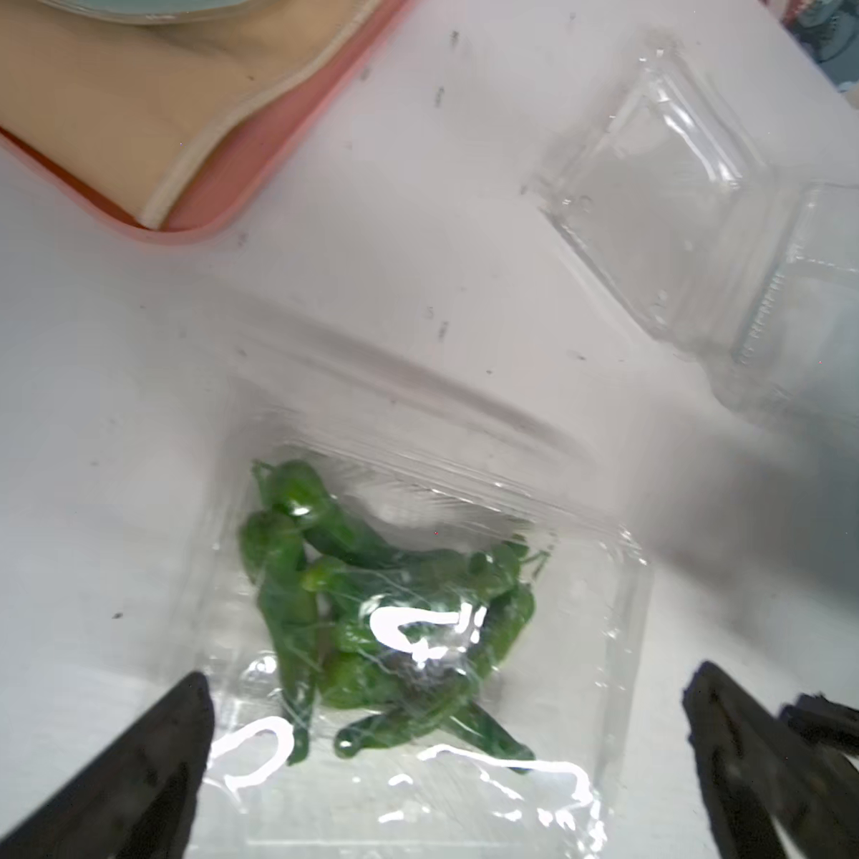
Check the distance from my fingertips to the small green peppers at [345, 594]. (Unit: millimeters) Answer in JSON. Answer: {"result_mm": 90}
